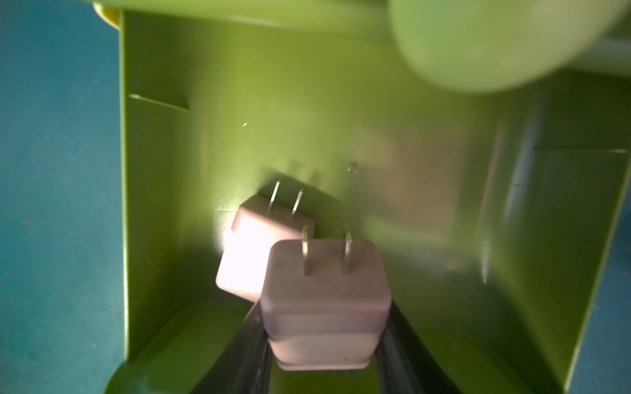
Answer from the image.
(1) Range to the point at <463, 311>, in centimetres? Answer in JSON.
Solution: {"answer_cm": 13.8}
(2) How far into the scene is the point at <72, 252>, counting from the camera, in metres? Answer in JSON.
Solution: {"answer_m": 0.147}
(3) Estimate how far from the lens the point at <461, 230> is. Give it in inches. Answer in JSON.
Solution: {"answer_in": 5.2}
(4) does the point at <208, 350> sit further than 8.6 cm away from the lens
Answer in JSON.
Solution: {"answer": true}
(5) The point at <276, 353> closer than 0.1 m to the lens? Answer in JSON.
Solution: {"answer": true}
